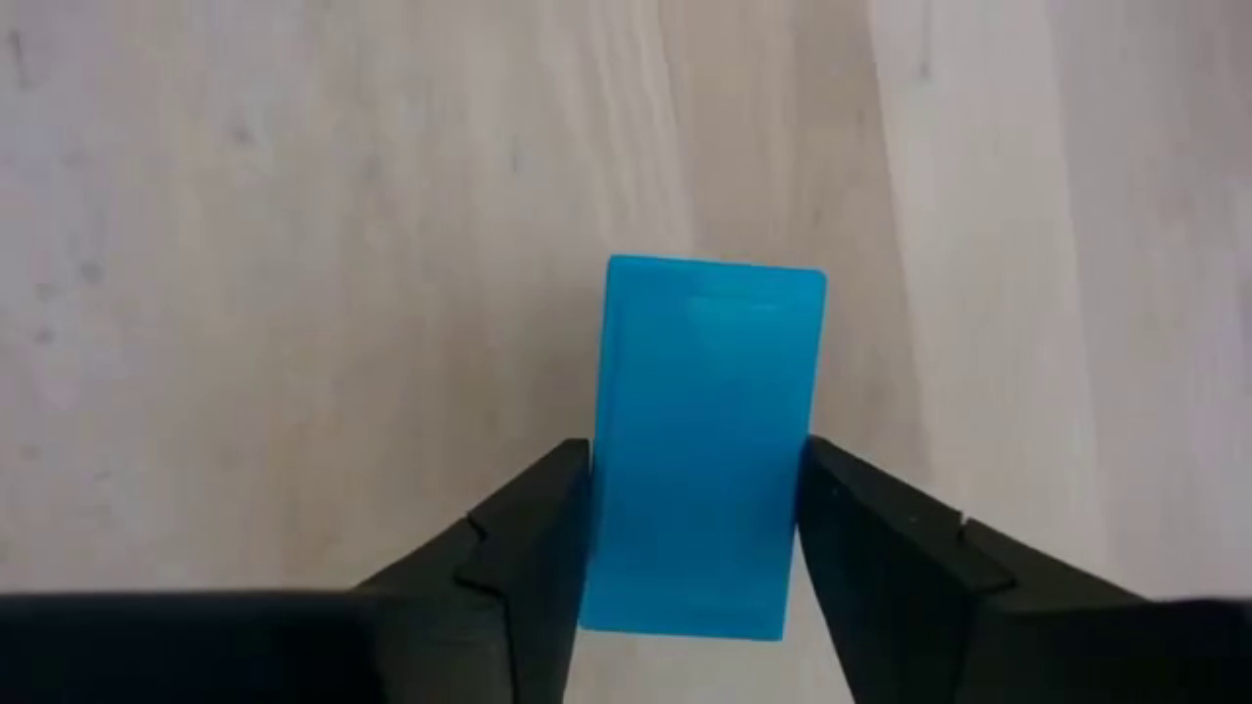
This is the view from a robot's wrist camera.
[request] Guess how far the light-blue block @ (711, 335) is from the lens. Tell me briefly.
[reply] Maybe 9.7 centimeters.
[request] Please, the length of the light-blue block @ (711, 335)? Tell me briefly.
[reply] 5.9 centimeters end to end.
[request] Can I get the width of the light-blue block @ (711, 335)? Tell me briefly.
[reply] About 3.2 centimeters across.
